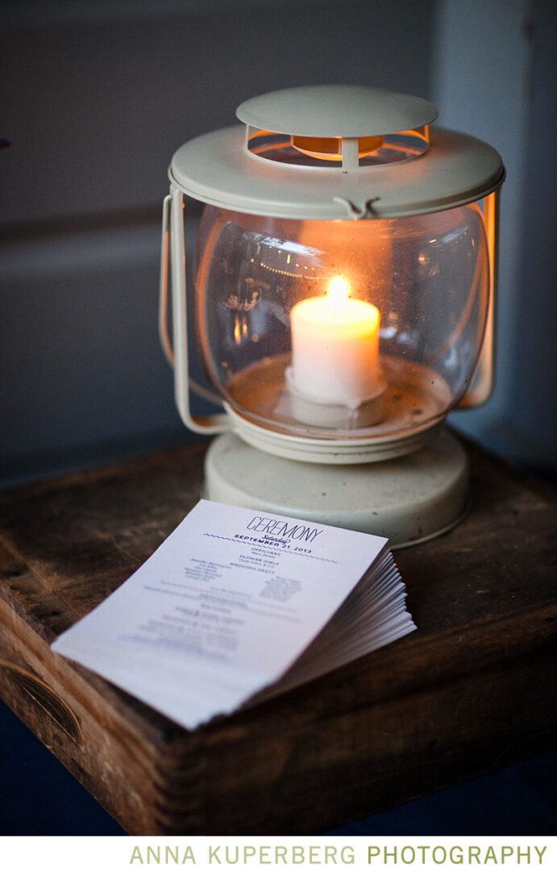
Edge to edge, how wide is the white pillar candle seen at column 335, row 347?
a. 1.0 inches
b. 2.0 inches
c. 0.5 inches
b.
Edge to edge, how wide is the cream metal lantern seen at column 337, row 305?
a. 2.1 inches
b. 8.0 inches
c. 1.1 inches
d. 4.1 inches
b.
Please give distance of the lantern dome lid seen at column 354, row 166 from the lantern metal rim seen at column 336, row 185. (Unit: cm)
2.3 centimetres
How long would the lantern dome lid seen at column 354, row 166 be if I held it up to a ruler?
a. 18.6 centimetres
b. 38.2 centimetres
a.
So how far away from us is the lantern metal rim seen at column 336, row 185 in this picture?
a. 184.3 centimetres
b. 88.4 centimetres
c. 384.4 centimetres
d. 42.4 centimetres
b.
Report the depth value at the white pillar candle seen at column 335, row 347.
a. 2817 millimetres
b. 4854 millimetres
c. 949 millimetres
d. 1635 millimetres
c.
